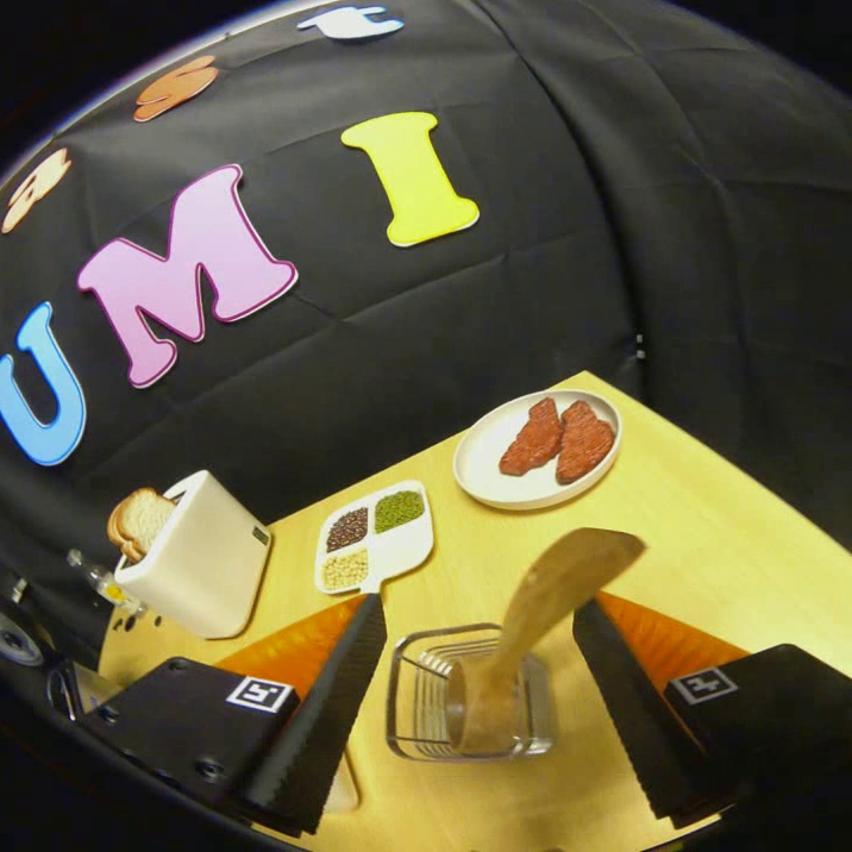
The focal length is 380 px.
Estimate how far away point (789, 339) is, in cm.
47.5
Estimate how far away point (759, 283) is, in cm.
46.8
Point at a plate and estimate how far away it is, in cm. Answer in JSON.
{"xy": [511, 493], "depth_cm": 41.1}
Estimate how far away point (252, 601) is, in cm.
40.8
